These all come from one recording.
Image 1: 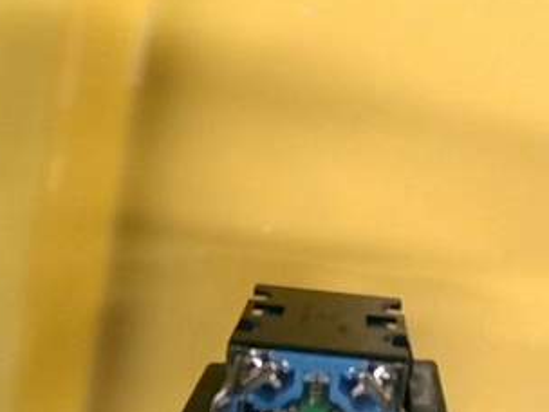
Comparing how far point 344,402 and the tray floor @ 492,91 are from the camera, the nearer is point 344,402.
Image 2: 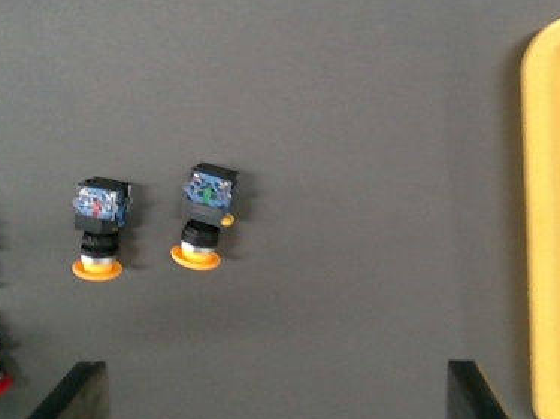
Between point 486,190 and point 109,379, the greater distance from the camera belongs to point 109,379.
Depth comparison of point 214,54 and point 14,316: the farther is point 14,316.
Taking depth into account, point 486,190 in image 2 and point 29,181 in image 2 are 0.377 m apart.
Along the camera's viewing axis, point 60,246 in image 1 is 0.166 m out.
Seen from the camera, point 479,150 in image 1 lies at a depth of 0.172 m.
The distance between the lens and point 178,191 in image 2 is 0.481 m.
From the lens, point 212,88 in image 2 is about 0.449 m away.
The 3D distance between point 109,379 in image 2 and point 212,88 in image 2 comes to 0.289 m.
